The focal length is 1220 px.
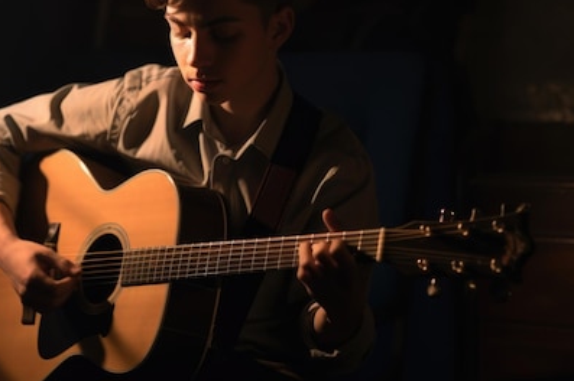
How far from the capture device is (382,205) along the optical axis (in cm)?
224

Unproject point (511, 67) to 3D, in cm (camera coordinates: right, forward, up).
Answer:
(59, 322, 32)

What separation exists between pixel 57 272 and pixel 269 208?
1.33 ft

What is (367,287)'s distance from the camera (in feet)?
6.63

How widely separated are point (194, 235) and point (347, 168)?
0.88 ft

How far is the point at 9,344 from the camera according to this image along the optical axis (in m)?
2.17

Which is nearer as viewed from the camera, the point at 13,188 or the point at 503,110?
the point at 13,188

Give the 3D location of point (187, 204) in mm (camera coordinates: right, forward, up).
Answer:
(-160, 1941, -22)

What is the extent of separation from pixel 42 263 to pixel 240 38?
0.53m

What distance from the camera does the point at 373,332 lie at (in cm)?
196

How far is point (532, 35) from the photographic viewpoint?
3.18 meters

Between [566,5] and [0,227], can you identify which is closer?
[0,227]

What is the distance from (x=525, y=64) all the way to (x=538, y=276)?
27.6 inches

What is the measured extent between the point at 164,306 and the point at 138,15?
47.3 inches

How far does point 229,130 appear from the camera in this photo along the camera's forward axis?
2048 mm

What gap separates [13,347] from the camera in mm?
2159

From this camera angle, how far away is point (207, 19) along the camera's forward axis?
1.93m

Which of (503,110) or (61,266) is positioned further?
(503,110)

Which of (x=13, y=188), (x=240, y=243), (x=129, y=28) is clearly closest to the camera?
(x=240, y=243)

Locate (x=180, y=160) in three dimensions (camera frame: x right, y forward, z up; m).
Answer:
(-0.18, 2.07, 0.05)

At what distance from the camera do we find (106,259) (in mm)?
2031

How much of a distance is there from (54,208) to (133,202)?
0.78ft

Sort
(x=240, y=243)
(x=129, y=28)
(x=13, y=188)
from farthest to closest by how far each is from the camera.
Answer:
(x=129, y=28) → (x=13, y=188) → (x=240, y=243)
